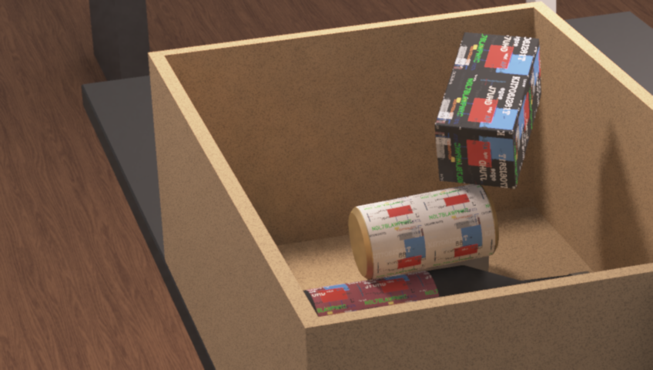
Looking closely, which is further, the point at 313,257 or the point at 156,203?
the point at 156,203

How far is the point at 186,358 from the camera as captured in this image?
3851 mm

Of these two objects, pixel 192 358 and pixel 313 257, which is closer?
pixel 313 257

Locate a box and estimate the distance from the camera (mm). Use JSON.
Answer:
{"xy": [488, 110], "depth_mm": 1813}

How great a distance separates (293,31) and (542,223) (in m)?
3.435

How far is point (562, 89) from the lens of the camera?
2011 millimetres

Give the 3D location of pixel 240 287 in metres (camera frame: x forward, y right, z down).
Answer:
(1.677, -0.070, 0.083)

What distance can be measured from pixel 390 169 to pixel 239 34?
3442mm

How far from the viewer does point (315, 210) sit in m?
2.080

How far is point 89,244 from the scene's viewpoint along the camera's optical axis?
4.325 meters

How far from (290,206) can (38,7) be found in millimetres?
3812

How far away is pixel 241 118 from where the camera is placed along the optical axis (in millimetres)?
2021

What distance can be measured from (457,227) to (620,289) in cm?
32.8

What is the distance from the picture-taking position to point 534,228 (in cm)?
209.5

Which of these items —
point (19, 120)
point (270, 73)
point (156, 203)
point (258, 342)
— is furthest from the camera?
point (19, 120)

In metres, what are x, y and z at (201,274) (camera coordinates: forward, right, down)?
(1.862, -0.112, 0.080)

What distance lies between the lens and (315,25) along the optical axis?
552.8cm

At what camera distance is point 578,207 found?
6.607 feet
